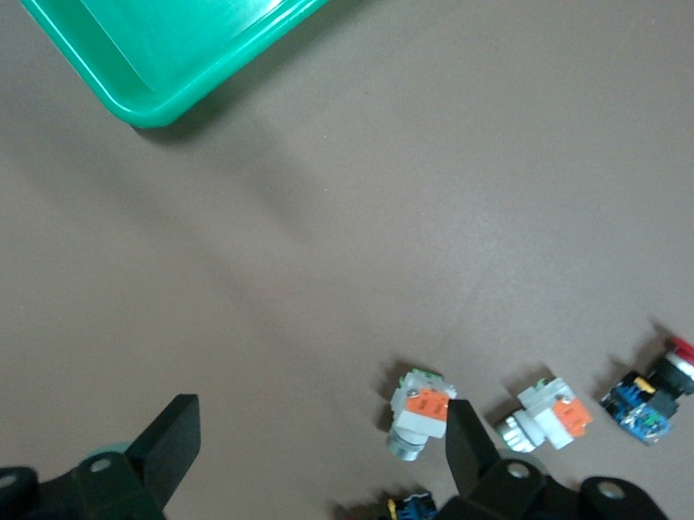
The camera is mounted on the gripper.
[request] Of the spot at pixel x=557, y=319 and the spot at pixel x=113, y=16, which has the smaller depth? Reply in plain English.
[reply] That's the spot at pixel x=113, y=16.
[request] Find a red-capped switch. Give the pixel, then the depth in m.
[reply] x=651, y=384, 0.308 meters
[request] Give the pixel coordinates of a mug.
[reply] I can't answer that: there isn't a mug in the photo.
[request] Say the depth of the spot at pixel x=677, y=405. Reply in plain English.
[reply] Roughly 0.302 meters.
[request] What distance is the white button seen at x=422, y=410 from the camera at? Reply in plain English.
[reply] Somewhere near 0.295 meters.
